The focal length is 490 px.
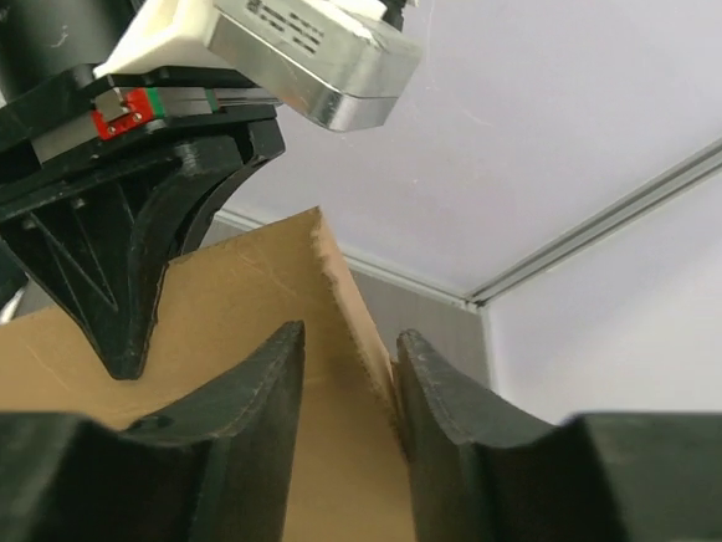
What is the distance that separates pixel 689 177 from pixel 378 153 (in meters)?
0.435

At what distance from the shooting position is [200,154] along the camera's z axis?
5.34 inches

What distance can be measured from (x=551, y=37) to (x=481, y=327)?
52.7 centimetres

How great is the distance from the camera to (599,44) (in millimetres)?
538

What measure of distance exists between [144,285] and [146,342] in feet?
0.098

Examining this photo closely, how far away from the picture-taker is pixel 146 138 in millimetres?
128

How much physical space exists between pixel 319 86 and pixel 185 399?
0.235 ft

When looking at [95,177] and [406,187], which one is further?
[406,187]

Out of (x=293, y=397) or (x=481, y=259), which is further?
(x=481, y=259)

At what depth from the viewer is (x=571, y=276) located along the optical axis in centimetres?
82.4

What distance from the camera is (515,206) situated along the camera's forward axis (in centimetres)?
76.4

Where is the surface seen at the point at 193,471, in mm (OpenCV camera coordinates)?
(-18, 22, 52)

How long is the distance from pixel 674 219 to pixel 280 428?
30.04 inches

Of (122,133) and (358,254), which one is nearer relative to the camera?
(122,133)

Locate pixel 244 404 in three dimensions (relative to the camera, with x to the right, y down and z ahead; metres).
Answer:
(-0.020, 0.023, 0.083)

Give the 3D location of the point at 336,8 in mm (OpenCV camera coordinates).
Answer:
(-5, -57, 106)

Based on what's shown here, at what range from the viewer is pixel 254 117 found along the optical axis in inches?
6.15

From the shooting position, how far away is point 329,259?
148mm

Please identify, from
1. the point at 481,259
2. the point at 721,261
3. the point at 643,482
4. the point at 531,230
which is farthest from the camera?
the point at 481,259

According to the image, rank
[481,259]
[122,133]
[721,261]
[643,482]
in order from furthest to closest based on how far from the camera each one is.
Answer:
[481,259] > [721,261] > [122,133] > [643,482]

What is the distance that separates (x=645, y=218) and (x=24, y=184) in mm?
797

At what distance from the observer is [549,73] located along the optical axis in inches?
22.52

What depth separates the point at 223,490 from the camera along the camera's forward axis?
0.207 ft
